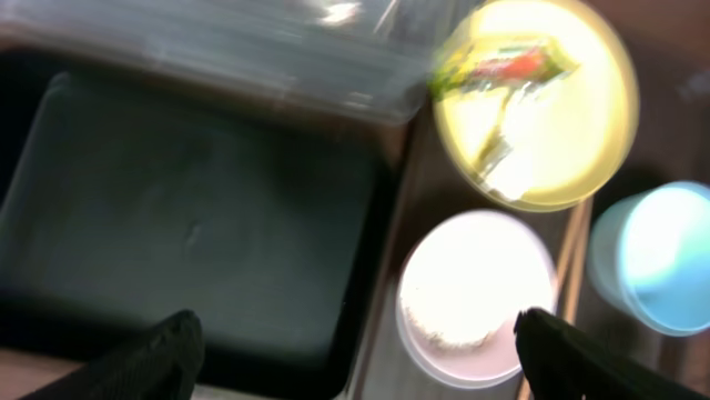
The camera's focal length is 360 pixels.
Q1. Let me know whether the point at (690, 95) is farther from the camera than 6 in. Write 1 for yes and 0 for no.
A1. 1

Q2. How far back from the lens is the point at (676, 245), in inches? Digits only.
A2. 13.1

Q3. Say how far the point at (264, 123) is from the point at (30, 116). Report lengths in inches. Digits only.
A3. 6.3

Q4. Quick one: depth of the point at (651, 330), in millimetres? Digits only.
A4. 336

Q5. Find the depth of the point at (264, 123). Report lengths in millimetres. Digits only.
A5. 279

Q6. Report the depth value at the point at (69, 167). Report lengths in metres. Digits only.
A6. 0.253

